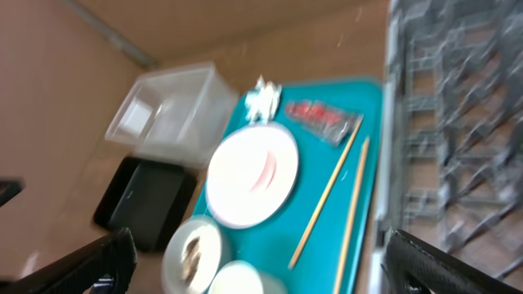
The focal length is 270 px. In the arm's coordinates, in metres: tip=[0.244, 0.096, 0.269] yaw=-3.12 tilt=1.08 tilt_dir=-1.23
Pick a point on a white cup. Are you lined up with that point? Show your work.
White cup: at (239, 280)
Where the gripper would land if lowered vertically: (383, 289)
Error right in the picture ≈ -0.145 m
Error up in the picture ≈ 0.010 m
Picture right, in the arm's axes = (cos(yaw), sin(yaw)) = (cos(-3.12), sin(-3.12)) = (-1.000, -0.022)
Picture up, in the arm's axes = (-sin(yaw), cos(yaw)) = (0.022, -1.000)
Move = error right × picture right + error up × picture up = -0.145 × (-1.000, -0.022) + 0.010 × (0.022, -1.000) = (0.145, -0.007) m
Target = tip + move = (0.244, 0.096) + (0.145, -0.007) = (0.389, 0.089) m
Distance to move = √(0.145² + (-0.007)²) = 0.145 m
Lined up (within 0.02 m)? 0.145 ≥ 0.02, so no
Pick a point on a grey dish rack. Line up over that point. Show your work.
Grey dish rack: at (451, 167)
Where the gripper would land if lowered vertically: (383, 289)
Error right in the picture ≈ 0.104 m
Error up in the picture ≈ 0.122 m
Picture right, in the arm's axes = (cos(yaw), sin(yaw)) = (cos(-3.12), sin(-3.12)) = (-1.000, -0.022)
Picture up, in the arm's axes = (-sin(yaw), cos(yaw)) = (0.022, -1.000)
Move = error right × picture right + error up × picture up = 0.104 × (-1.000, -0.022) + 0.122 × (0.022, -1.000) = (-0.101, -0.124) m
Target = tip + move = (0.244, 0.096) + (-0.101, -0.124) = (0.143, -0.028) m
Distance to move = √((-0.101)² + (-0.124)²) = 0.160 m
Lined up before moving (within 0.02 m)? 0.160 ≥ 0.02, so no
